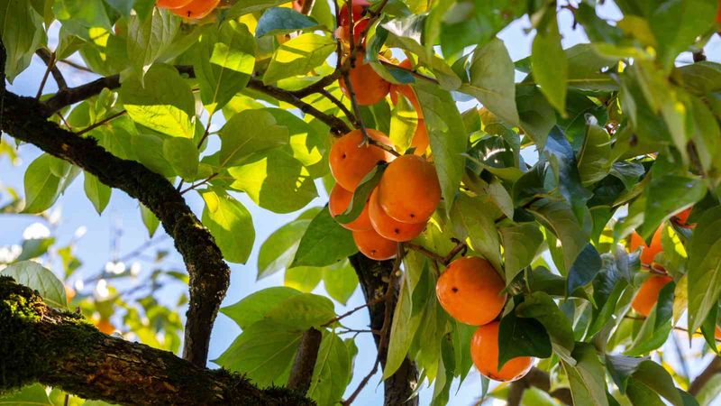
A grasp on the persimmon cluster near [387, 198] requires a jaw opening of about 0.1 metres.
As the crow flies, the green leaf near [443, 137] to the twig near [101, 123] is 0.6 metres.
